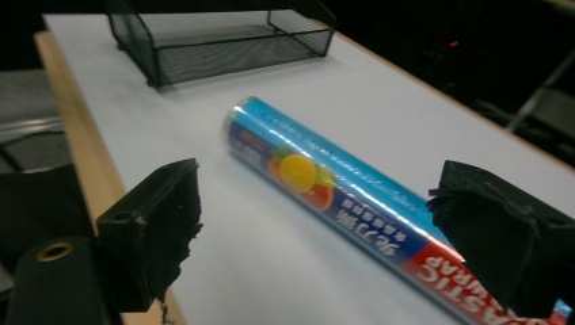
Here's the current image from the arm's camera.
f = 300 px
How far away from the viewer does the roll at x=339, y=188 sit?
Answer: Estimated at 23.2 centimetres.
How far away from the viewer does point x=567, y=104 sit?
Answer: Estimated at 142.2 centimetres.
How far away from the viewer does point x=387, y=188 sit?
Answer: Estimated at 22.6 centimetres.
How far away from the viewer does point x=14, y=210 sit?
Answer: Estimated at 24.8 centimetres.
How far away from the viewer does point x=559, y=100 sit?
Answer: Estimated at 142.8 centimetres.
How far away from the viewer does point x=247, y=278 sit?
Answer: Estimated at 21.9 centimetres.
